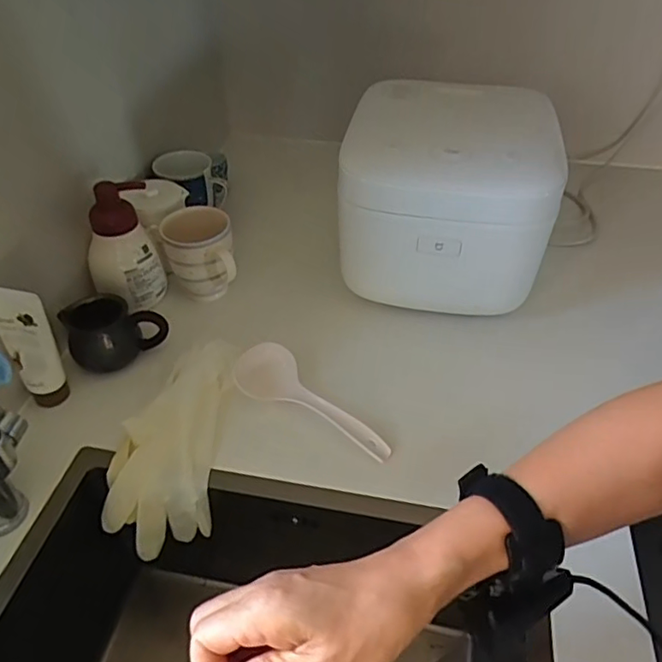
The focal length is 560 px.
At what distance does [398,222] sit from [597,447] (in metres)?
0.328

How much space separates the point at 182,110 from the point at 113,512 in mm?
738

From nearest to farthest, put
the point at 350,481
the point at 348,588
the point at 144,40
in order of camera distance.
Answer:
the point at 348,588, the point at 350,481, the point at 144,40

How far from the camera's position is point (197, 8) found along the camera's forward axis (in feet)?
2.739

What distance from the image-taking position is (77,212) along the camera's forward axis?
0.626m

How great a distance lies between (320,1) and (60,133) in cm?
39.0

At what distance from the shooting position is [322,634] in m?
0.273

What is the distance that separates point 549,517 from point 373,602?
0.372 feet

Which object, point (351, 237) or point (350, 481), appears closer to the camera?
point (350, 481)

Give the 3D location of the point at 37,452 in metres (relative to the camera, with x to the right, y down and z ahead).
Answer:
(-0.312, 0.129, 0.591)

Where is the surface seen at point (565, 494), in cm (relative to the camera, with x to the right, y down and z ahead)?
(13.4, 9.4, 31.8)

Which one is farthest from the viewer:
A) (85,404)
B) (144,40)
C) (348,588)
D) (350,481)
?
(144,40)

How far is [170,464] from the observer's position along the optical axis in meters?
0.532

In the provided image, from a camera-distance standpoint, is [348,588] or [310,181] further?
[310,181]

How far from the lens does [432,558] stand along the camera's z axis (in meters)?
0.297

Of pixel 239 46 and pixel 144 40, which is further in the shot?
pixel 239 46

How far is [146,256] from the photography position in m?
0.662

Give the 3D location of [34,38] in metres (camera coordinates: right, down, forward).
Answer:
(-0.275, -0.271, 0.518)

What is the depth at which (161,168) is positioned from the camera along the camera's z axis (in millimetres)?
800

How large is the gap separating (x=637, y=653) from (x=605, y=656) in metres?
0.023

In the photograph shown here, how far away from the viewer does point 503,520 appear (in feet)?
1.015

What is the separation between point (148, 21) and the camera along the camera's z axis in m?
0.863

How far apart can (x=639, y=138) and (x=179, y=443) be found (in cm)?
94.0
